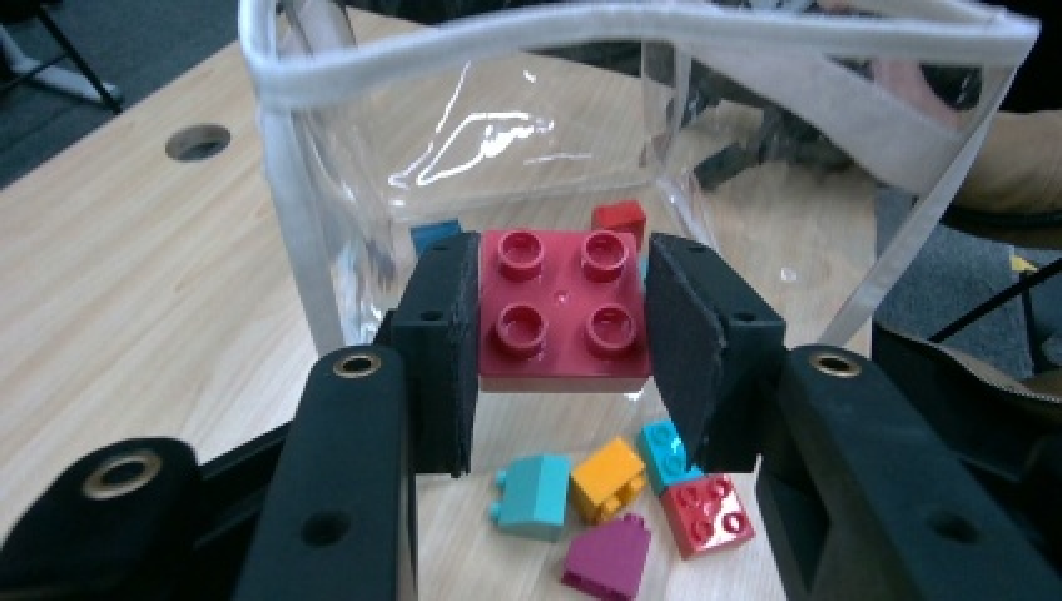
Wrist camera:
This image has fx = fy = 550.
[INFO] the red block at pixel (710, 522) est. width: 3.4 centimeters
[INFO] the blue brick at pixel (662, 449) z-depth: 27.3 centimeters
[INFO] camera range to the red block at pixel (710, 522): 25.0 centimeters
